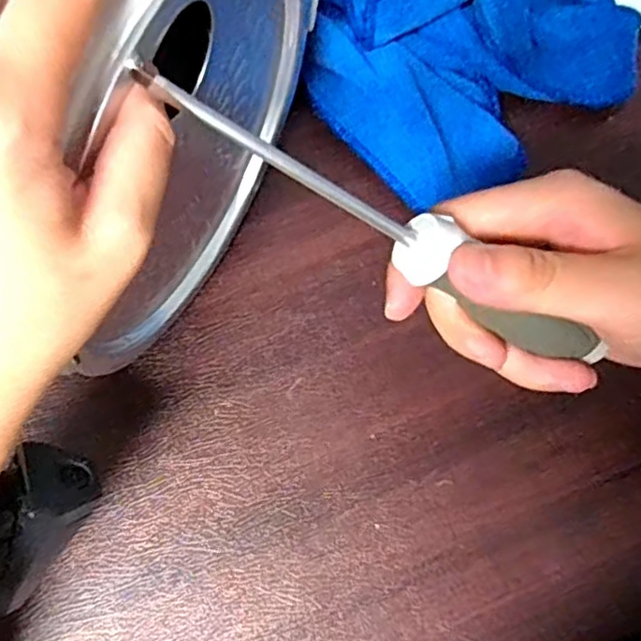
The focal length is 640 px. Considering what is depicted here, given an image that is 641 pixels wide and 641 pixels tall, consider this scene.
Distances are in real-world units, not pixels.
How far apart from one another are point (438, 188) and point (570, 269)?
173 millimetres

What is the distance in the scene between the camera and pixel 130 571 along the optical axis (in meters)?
0.317

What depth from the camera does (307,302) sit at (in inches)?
14.49

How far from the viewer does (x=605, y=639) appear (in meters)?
0.333

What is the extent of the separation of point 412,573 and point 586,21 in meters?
0.316

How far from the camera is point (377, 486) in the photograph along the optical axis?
34.0cm

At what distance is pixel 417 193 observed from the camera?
37.2 centimetres

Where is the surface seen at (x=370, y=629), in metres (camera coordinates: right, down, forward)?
(0.023, 0.153, 0.319)

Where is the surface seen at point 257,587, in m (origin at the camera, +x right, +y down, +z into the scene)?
(-0.032, 0.135, 0.321)

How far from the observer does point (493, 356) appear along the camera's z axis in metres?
0.238

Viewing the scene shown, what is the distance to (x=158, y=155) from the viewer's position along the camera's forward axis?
0.176 m

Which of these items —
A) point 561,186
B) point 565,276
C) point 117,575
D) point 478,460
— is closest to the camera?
point 565,276

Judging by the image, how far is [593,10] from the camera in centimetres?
38.3

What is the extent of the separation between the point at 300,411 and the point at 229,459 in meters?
0.046

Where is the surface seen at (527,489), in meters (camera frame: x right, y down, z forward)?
(0.105, 0.088, 0.345)

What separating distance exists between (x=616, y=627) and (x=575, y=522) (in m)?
0.051

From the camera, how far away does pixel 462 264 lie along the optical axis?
0.667 feet

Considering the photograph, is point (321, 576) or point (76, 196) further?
point (321, 576)

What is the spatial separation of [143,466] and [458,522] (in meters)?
0.166

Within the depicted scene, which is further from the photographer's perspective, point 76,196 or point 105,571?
point 105,571

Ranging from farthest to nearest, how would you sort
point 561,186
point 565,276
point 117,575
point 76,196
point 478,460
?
point 478,460, point 117,575, point 561,186, point 565,276, point 76,196

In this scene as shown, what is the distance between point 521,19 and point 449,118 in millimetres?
64
